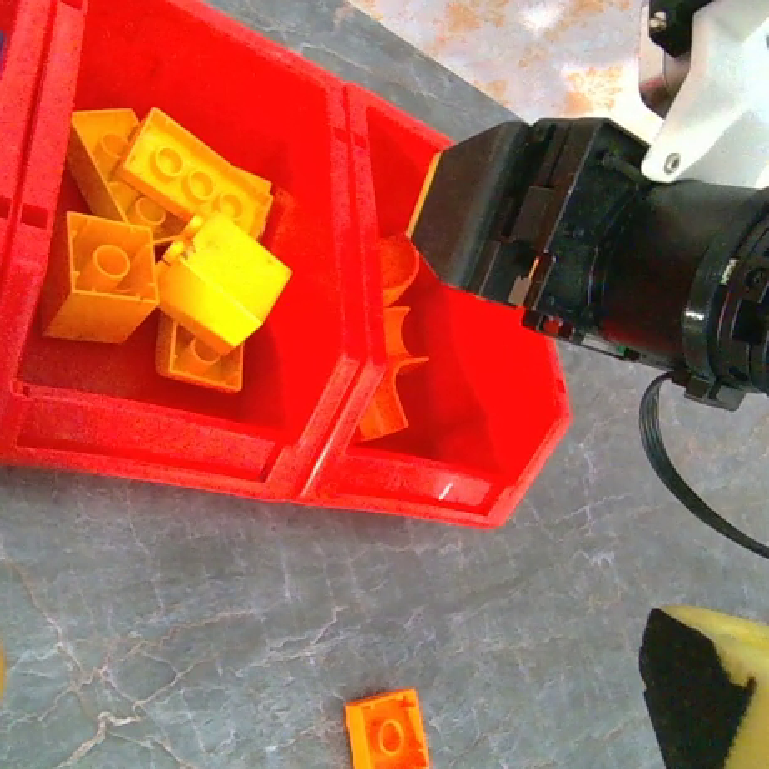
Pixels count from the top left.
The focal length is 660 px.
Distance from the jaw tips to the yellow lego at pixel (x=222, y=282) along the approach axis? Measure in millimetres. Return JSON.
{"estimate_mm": 163}
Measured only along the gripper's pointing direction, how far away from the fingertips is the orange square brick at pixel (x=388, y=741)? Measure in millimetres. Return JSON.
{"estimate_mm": 113}
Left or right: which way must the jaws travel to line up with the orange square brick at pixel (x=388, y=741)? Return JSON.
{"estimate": "right"}
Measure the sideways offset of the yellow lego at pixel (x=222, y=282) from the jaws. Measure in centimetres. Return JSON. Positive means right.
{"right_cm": -3.5}
